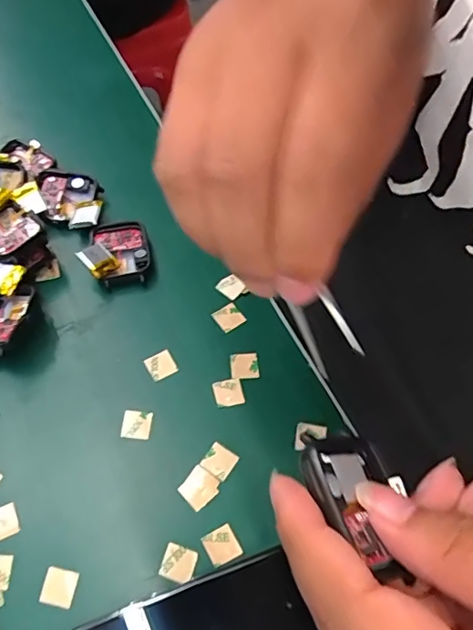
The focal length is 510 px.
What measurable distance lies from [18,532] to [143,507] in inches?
2.52

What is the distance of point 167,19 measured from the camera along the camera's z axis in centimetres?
99.2

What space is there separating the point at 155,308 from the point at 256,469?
114mm

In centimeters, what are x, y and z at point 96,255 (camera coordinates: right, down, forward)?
(-8.7, -3.6, 31.1)

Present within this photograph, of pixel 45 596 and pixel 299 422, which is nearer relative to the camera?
pixel 45 596

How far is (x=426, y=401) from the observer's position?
0.26 meters

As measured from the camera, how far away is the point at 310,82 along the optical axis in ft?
0.48

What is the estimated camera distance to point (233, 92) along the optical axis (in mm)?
156

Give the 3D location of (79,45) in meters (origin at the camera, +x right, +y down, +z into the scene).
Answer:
(-0.151, -0.255, 0.489)

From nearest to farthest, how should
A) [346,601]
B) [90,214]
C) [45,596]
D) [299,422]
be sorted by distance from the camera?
1. [346,601]
2. [45,596]
3. [299,422]
4. [90,214]

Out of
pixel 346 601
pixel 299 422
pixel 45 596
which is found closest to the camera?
pixel 346 601

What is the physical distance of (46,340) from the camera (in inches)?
11.77

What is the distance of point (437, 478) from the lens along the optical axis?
18.0cm

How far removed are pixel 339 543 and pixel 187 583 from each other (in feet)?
0.41

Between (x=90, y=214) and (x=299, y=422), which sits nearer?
(x=299, y=422)

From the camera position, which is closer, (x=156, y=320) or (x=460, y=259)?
(x=460, y=259)

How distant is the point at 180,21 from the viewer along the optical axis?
3.336 feet

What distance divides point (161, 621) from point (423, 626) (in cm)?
13.8

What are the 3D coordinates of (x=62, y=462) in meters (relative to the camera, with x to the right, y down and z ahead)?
(-0.093, 0.079, 0.261)

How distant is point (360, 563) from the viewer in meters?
0.13

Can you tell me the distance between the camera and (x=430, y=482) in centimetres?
18.0

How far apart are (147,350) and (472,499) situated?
0.18m

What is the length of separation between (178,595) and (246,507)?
0.05 metres
